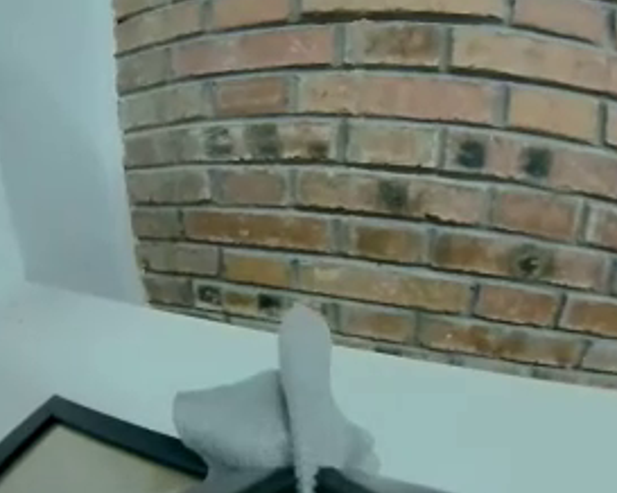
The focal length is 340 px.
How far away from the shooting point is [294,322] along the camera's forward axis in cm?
13.4

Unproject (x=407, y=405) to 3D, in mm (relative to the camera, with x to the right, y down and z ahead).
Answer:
(63, 98, 194)

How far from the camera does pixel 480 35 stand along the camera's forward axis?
341mm

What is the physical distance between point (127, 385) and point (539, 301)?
46.8 cm

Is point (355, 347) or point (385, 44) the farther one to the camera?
point (355, 347)

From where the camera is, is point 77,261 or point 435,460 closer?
point 435,460

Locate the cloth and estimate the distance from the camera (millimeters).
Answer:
[276, 401], 118 millimeters

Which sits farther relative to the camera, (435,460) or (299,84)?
(299,84)

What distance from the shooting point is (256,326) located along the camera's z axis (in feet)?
1.75

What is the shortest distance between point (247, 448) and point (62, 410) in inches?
5.31

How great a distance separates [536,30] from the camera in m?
0.32

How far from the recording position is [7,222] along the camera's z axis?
1.196ft

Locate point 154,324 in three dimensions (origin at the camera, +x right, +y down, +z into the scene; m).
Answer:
(-0.137, 0.066, 0.281)

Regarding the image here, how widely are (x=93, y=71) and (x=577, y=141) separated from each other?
65.5 centimetres

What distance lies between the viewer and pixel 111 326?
0.28 meters

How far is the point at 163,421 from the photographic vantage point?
0.18m

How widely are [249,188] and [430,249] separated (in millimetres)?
254

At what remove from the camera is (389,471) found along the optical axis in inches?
5.80
